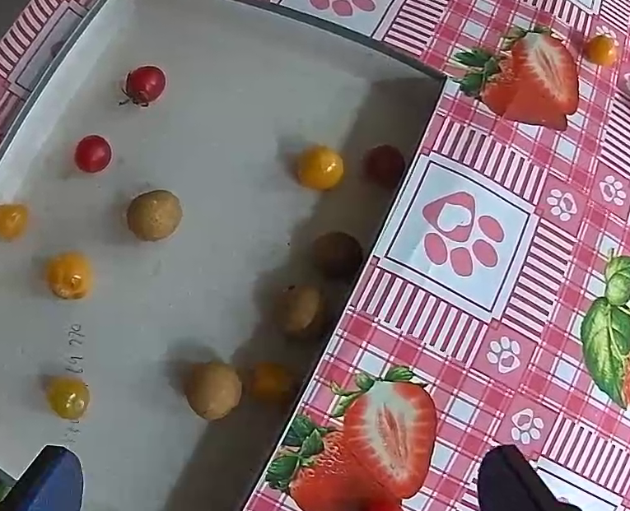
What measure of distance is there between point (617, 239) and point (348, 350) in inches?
6.90

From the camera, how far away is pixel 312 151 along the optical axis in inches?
9.93

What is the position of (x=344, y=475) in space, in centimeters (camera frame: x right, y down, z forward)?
(1.6, 11.0, 23.9)

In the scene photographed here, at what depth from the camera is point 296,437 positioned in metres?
0.243

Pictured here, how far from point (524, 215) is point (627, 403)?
125 mm

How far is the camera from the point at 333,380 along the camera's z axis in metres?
0.250

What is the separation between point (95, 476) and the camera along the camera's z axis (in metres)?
0.234

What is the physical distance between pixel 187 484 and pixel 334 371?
0.096 m

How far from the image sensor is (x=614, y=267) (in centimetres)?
26.1

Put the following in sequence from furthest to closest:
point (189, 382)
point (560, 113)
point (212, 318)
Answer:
1. point (560, 113)
2. point (212, 318)
3. point (189, 382)

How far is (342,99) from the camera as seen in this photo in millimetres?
282

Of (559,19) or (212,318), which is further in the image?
(559,19)

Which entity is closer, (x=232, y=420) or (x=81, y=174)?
(x=232, y=420)

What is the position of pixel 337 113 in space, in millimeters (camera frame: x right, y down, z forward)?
(13, -80, 279)

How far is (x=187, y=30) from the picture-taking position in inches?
11.52

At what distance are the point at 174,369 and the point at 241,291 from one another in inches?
2.10

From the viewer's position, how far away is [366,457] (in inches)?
9.48

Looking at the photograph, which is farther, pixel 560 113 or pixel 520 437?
pixel 560 113

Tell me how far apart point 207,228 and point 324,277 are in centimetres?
6.7

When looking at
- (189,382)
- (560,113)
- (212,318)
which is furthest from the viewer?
(560,113)

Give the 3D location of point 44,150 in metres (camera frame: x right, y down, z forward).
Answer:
(-0.164, -0.068, 0.276)

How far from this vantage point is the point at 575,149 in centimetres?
27.7

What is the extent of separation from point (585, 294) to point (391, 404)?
0.419ft
